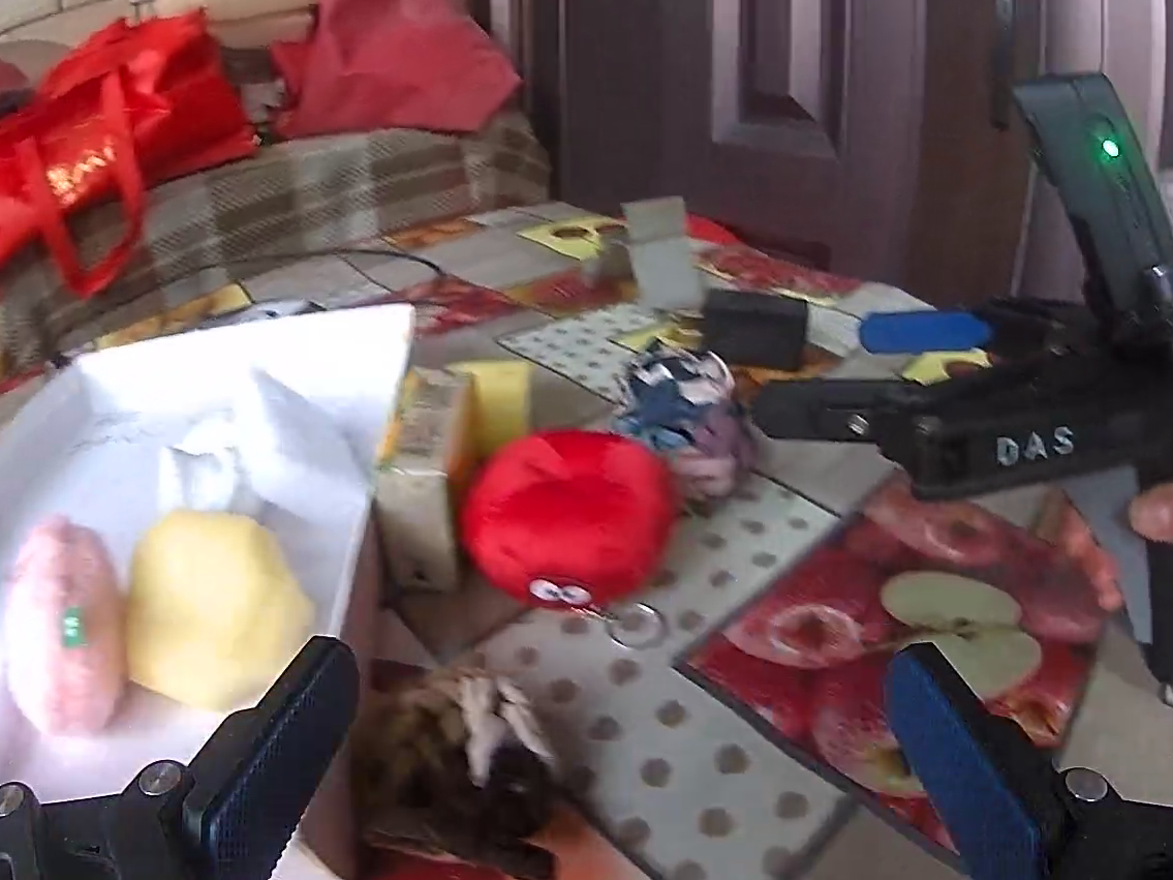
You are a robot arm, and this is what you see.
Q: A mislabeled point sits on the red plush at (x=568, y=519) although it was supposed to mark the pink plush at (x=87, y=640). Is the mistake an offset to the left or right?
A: right
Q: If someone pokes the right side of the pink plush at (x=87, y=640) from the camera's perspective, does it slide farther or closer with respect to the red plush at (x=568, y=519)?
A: farther
